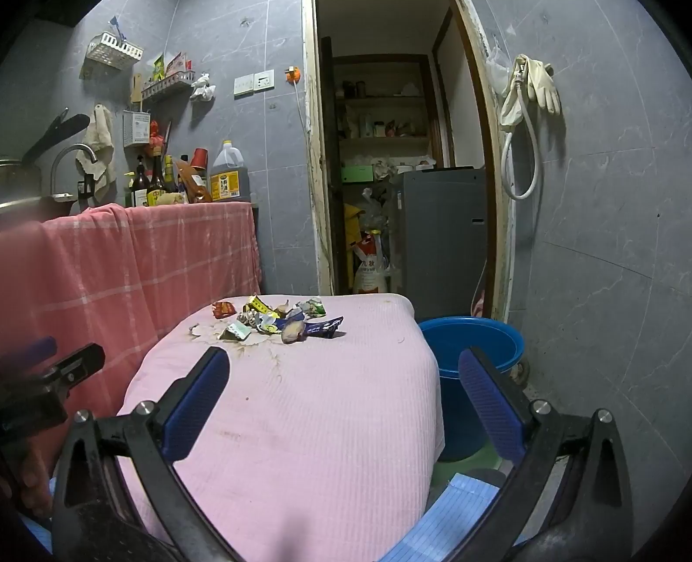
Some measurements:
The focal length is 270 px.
If I'm looking through this camera, how far away is point <232, 291>?
A: 0.735 m
B: 1.468 m
A
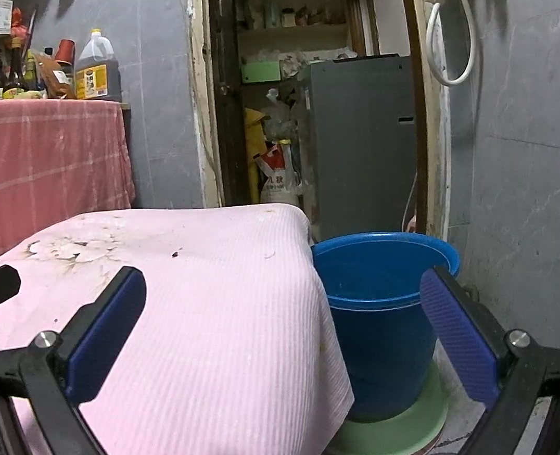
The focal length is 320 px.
If I'm looking through this camera, how far away is point <500, 276>?
A: 0.530 m
B: 0.767 m
C: 0.367 m
D: 1.109 m
B
